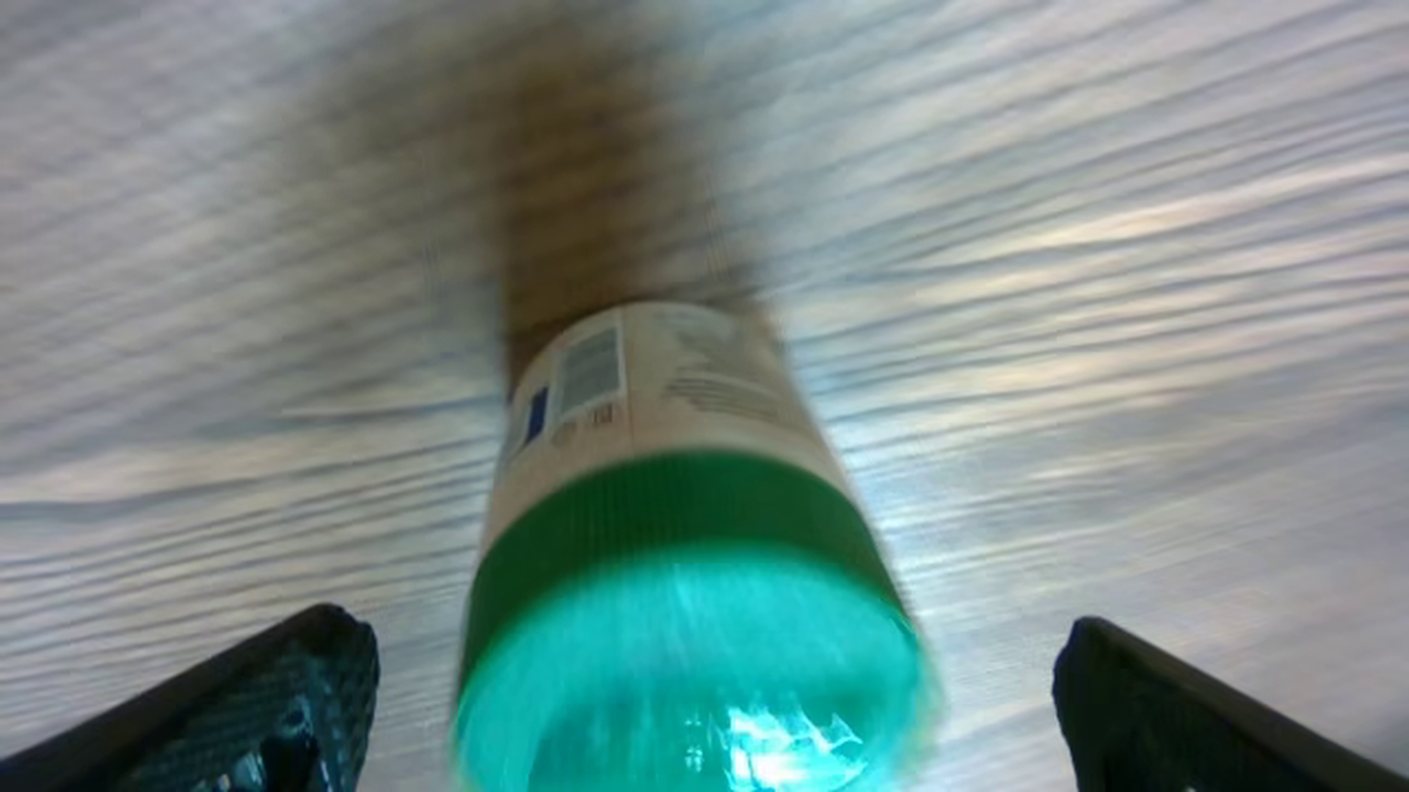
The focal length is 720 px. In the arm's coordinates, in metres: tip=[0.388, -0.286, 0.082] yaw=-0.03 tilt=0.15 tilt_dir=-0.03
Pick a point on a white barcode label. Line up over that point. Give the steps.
White barcode label: pixel (588, 364)
Spot straight below the gripper: (701, 651)
Error right in the image ≈ -0.015 m
Error up in the image ≈ 0.019 m
Image right, in the arm's axes = (cos(yaw), sin(yaw)) = (cos(-0.03), sin(-0.03)) = (1.000, -0.030)
Image up, in the arm's axes = (-sin(yaw), cos(yaw)) = (0.030, 1.000)
Move = error right × image right + error up × image up = -0.015 × (1.000, -0.030) + 0.019 × (0.030, 1.000) = (-0.014, 0.019) m
Goal = tip + move = (0.388, -0.286) + (-0.014, 0.019) = (0.374, -0.267) m
Distance to move = √((-0.014)² + 0.019²) = 0.024 m
Lined up already (within 0.02 m)? 0.024 ≥ 0.02, so no
